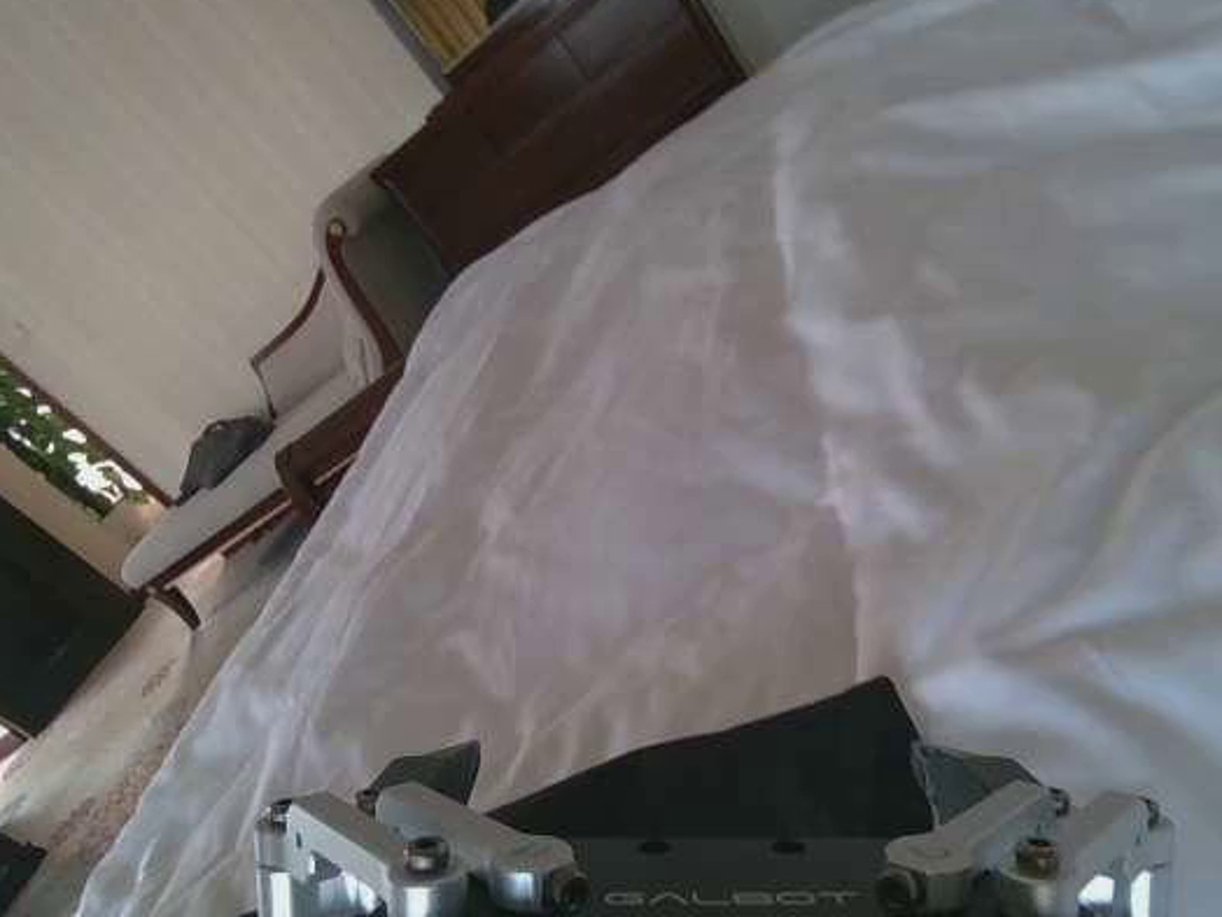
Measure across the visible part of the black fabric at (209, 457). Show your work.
Physical size ~ 41.5 cm
Endpoints: (183, 482), (255, 416)
Size in pixels = sqrt((255 - 183)**2 + (482 - 416)**2) = 98 px
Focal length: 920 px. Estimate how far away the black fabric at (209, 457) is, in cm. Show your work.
Depth = focal length * physical size / size in pixels = 920 * 41.5 / 98 = 389.6 cm
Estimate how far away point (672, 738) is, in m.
0.411
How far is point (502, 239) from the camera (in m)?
3.035
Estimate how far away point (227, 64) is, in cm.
321.5
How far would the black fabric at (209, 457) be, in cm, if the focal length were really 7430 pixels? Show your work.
Depth = focal length * physical size / size in pixels = 7430 * 41.5 / 98 = 3146.4 cm
